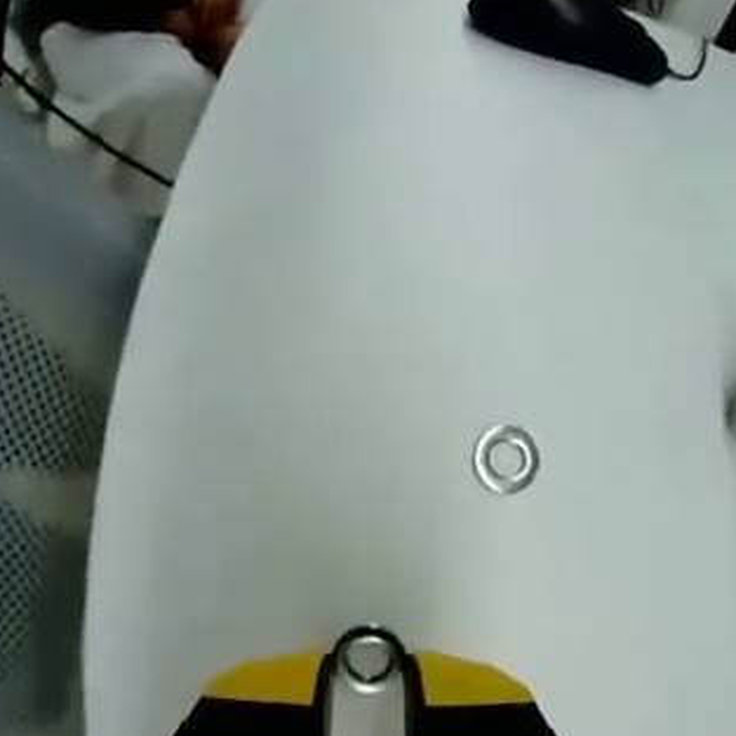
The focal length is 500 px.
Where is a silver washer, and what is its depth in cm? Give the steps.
Position in the image: (504, 462)
Edge pixels: (506, 426), (506, 494)
Size in pixels = 494 - 426 = 68 px
True size ~ 1.9 cm
Depth = focal length * true size / size in pixels = 500 * 1.9 / 68 = 14.0 cm
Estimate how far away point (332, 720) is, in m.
0.121
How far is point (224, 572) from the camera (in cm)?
13.2
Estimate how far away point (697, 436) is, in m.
0.135
